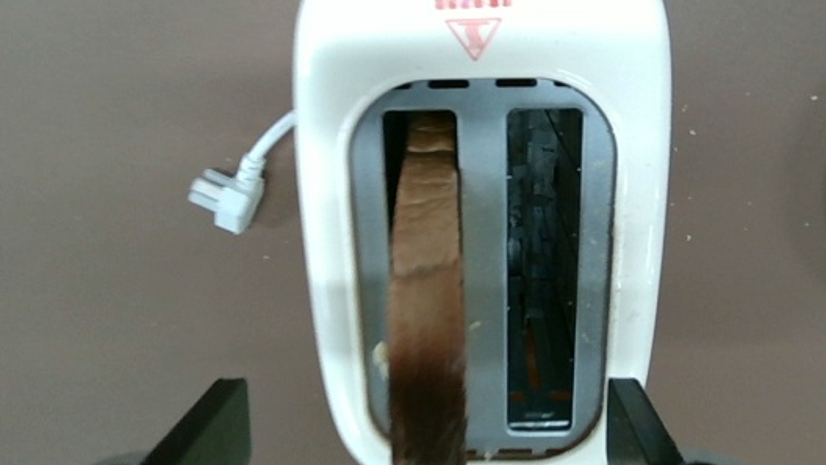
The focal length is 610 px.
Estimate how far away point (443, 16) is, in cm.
18.6
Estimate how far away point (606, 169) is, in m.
0.203
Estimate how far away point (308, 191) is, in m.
0.207
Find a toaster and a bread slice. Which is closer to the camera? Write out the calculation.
Toaster: pixel (485, 16), depth ≈ 18.6 cm
Bread slice: pixel (429, 329), depth ≈ 14.8 cm
Compare the depths: 14.8 < 18.6
Closer: bread slice
